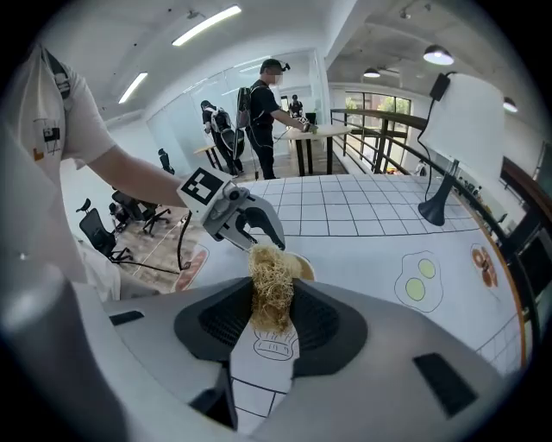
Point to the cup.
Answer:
[299,268]

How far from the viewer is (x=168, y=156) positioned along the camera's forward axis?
3.698 metres

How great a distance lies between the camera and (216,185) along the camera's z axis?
20.2 centimetres

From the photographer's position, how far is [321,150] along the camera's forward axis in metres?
3.123

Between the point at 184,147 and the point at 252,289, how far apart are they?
501.6 centimetres

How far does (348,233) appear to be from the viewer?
29.1 cm

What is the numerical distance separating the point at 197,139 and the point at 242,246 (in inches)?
177.19

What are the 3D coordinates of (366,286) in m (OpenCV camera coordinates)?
(0.173, 0.129, 0.197)

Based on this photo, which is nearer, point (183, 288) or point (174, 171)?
point (183, 288)

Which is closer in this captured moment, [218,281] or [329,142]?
[218,281]

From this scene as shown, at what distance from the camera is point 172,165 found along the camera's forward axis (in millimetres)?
3946

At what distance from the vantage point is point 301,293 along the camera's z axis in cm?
8.3

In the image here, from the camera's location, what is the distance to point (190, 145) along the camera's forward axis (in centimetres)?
341.9

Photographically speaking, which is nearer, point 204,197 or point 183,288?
point 204,197

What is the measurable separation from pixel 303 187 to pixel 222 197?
339 mm

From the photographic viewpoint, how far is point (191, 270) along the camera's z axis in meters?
0.300

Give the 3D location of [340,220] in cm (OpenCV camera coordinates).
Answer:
(17.7, 0.8, 32.4)

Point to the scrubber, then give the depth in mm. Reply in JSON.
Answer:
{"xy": [272, 289], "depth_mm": 94}

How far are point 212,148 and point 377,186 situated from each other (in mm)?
3557
